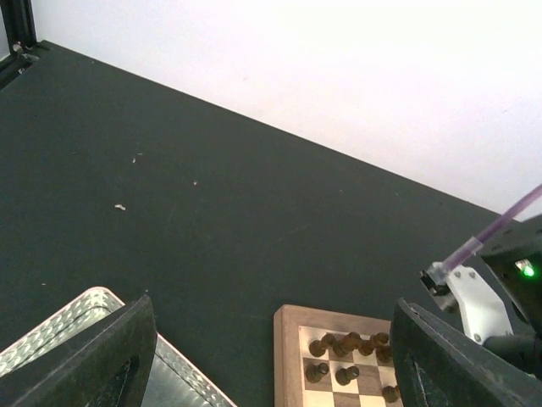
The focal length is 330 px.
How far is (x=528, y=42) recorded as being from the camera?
0.51 m

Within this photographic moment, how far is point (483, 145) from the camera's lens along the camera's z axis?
0.65 m

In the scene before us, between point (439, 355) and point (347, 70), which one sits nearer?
point (439, 355)

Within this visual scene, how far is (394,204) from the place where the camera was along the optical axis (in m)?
0.61

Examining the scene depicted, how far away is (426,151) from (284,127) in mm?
292

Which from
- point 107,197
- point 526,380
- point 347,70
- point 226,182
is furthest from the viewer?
point 347,70

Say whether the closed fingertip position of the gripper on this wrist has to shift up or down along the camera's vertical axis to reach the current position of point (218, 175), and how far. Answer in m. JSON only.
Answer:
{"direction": "up", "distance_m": 0.076}

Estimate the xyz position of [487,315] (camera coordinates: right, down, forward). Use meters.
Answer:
(0.173, 0.088, 0.264)

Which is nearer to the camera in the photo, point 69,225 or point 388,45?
point 69,225

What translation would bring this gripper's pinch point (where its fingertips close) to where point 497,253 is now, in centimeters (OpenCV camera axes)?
(13.7, -0.4, 10.5)

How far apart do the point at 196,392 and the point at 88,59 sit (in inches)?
21.01

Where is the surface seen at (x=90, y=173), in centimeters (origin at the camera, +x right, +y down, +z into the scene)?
(-22.6, -4.0, 40.7)

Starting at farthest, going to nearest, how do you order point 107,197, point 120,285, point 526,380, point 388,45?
1. point 388,45
2. point 107,197
3. point 120,285
4. point 526,380

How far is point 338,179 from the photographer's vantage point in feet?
1.94

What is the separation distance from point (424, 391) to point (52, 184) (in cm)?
42.3

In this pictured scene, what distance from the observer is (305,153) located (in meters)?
0.60

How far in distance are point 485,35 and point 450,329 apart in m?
0.59

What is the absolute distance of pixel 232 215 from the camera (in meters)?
0.45

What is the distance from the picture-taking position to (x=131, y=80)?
551 millimetres

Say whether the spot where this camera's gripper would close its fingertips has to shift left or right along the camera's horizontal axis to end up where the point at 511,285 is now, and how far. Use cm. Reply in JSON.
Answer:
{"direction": "right", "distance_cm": 14.3}

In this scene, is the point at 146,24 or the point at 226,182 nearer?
the point at 226,182

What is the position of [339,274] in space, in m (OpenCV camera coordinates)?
(0.092, 0.094, 0.455)

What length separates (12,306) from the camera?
0.29 metres

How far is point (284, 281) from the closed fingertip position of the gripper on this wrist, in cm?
32.5

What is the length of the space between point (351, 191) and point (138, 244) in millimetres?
366

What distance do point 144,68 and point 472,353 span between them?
641mm

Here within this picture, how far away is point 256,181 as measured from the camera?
0.51 metres
